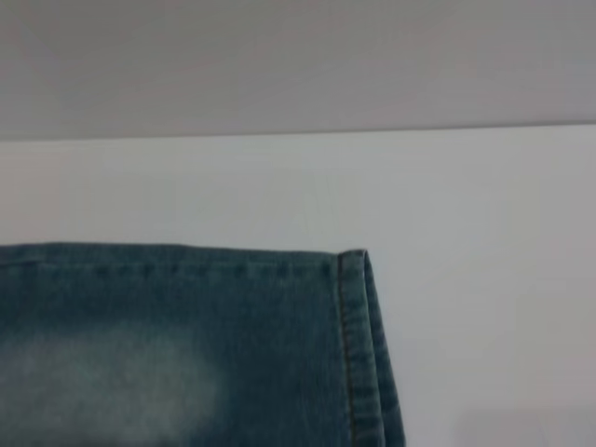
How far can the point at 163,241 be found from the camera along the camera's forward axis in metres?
0.387

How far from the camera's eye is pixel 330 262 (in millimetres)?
365

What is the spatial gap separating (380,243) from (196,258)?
0.123 meters

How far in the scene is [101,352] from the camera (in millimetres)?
328

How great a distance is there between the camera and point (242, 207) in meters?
0.407

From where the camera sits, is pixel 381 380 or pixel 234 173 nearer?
pixel 381 380

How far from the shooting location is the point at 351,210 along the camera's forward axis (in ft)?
1.303

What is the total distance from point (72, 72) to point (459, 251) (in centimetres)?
30.6

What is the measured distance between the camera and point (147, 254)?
0.377 metres

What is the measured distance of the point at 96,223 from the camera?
0.403 m

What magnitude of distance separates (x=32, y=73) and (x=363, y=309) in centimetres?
30.0

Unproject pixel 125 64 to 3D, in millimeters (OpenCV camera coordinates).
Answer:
(-131, -117, 414)

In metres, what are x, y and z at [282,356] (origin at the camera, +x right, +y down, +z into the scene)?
(-0.012, 0.074, 0.319)

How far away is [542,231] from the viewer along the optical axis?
0.374 metres

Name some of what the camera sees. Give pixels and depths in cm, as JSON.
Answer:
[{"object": "pale wall", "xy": [298, 56], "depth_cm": 40.4}]

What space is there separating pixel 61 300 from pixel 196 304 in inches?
3.36

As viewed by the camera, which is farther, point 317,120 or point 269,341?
point 317,120
